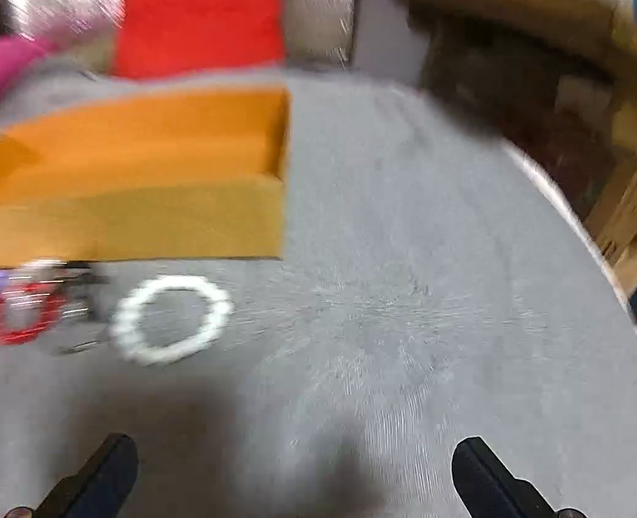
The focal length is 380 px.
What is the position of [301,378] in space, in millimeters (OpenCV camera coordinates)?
(-9, 64, 195)

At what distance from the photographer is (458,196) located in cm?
34.9

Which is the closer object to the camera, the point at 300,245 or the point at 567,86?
the point at 300,245

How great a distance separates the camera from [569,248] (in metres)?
0.325

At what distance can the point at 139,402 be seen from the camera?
17.3 centimetres

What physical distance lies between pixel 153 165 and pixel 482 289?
1.047 ft

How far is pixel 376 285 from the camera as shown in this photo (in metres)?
0.251

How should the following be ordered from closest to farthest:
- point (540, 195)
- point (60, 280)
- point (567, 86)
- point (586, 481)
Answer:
point (586, 481)
point (60, 280)
point (540, 195)
point (567, 86)

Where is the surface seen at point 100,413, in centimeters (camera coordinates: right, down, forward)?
(-11.6, 7.8, 16.5)

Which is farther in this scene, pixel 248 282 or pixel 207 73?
pixel 207 73

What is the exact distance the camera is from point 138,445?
6.16 inches

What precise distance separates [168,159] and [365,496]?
34.6 cm

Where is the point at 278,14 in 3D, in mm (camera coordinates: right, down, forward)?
(-81, -601, 781)

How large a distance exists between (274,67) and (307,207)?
542 millimetres

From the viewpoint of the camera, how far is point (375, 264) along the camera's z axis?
265 mm

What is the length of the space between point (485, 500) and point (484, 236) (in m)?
0.266

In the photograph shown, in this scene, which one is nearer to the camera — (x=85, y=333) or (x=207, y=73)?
(x=85, y=333)

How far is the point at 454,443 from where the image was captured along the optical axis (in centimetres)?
17.6

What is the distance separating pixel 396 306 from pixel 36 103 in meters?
0.681

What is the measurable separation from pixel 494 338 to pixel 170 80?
0.774 m

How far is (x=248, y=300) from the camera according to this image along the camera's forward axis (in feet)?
0.757

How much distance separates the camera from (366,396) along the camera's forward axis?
0.191 meters

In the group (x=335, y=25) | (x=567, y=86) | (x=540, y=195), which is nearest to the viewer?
(x=540, y=195)
